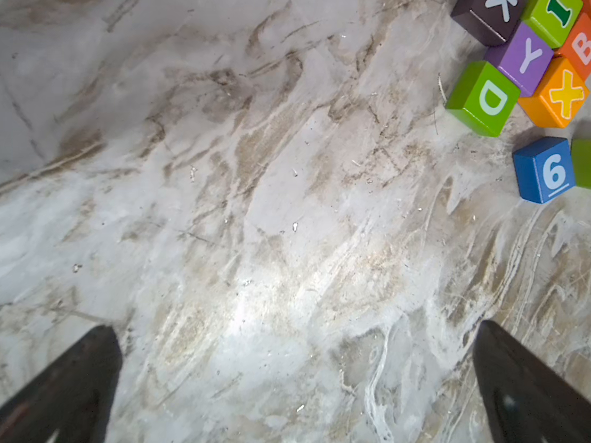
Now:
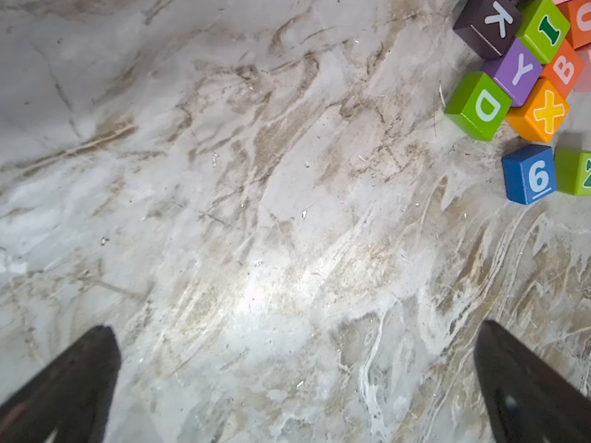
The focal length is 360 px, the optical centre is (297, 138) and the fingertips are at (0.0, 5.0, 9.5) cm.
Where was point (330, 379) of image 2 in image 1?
[333, 401]
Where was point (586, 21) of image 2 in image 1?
out of view
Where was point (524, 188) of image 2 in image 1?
[538, 185]
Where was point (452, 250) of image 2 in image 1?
[462, 256]
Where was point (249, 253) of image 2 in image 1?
[237, 272]
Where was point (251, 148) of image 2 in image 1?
[232, 159]
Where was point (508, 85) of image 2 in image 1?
[515, 74]
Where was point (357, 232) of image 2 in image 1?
[355, 243]
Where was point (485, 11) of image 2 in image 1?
out of view
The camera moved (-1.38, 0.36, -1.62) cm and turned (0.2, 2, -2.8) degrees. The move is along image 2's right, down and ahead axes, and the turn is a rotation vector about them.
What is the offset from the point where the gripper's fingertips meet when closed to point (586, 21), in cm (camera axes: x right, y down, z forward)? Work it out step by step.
Same point in image 1: out of view, so can't triangulate
Depth by eye ≈ 23.3 cm
Right of the camera ≈ 18.7 cm
Down from the camera ≈ -7.2 cm
From the fingertips = (right, down, depth) − fingertips = (18.7, -7.2, 23.3) − (0.0, 5.0, 9.5) = (18.7, -12.2, 13.8) cm
Between the fingers? no
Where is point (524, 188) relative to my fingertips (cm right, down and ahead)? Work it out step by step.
Same point in image 1: (538, 185)
Lens distortion: small
Corrected for the turn = (538, 185) rotated by (-0.2, -2, 2.8) degrees = (518, 196)
Disparity in y = 196 − 188 = 8 px, too small to triangulate
Depth by eye ≈ 23.4 cm
Right of the camera ≈ 14.8 cm
Down from the camera ≈ 3.0 cm
From the fingertips = (right, down, depth) − fingertips = (14.8, 3.0, 23.4) − (0.0, 5.0, 9.5) = (14.8, -2.0, 13.9) cm
Between the fingers? no
